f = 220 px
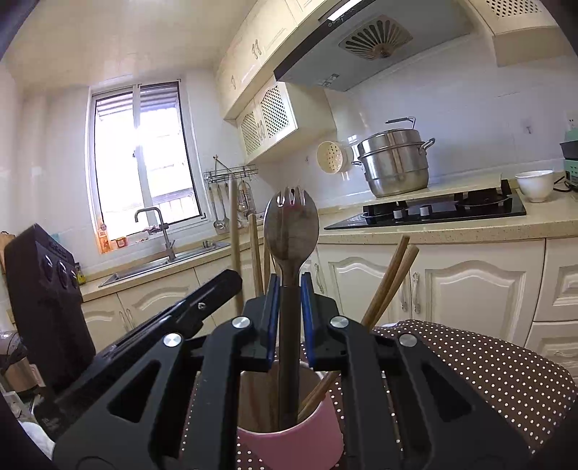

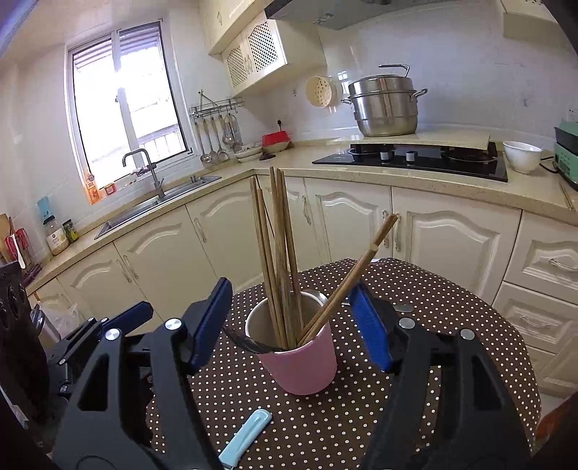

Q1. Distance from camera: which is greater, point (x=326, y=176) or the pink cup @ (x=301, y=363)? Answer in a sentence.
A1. For point (x=326, y=176) versus the pink cup @ (x=301, y=363), the deeper object is point (x=326, y=176).

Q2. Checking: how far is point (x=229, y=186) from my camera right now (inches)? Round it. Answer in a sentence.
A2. The photo places point (x=229, y=186) at a depth of 45 in.

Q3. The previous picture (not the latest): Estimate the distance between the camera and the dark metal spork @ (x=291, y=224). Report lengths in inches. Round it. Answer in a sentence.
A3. The dark metal spork @ (x=291, y=224) is at a depth of 5 in.

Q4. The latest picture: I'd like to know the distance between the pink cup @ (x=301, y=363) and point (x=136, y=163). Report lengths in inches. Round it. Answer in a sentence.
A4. The distance from the pink cup @ (x=301, y=363) to point (x=136, y=163) is 67 in.

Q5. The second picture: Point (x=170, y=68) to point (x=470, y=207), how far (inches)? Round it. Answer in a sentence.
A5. In the real scene, point (x=170, y=68) and point (x=470, y=207) are separated by 79 in, point to point.

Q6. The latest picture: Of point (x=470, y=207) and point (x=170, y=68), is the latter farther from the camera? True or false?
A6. true

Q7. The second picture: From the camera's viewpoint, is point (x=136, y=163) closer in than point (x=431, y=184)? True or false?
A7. false

